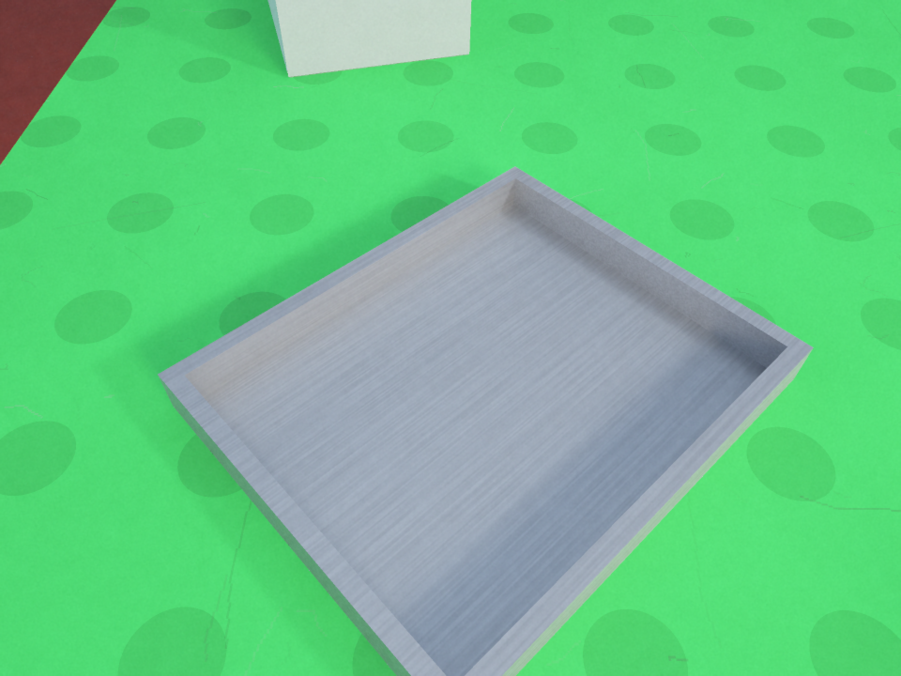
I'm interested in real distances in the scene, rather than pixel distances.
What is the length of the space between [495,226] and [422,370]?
69 millimetres

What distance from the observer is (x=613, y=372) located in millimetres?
206

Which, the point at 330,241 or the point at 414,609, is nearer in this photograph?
the point at 414,609

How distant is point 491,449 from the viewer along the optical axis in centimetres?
18.8

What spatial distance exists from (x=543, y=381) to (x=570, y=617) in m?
0.066

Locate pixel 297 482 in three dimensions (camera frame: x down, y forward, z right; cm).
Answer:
(3.7, 18.0, -3.9)

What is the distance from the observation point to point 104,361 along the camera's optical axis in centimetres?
20.9

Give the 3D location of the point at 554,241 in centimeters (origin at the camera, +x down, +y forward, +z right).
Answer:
(-3.3, 24.3, 3.6)

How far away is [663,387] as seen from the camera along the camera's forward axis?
0.663 feet

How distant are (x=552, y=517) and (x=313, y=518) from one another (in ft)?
0.194

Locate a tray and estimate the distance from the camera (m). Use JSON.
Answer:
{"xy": [481, 419], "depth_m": 0.194}

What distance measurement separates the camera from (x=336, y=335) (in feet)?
0.699

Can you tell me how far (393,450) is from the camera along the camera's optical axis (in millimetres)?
187

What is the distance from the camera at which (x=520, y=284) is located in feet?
0.750

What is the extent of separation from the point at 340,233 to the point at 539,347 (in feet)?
0.281

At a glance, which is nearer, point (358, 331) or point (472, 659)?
point (472, 659)

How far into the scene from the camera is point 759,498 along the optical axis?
7.20 inches

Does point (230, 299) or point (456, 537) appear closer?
point (456, 537)
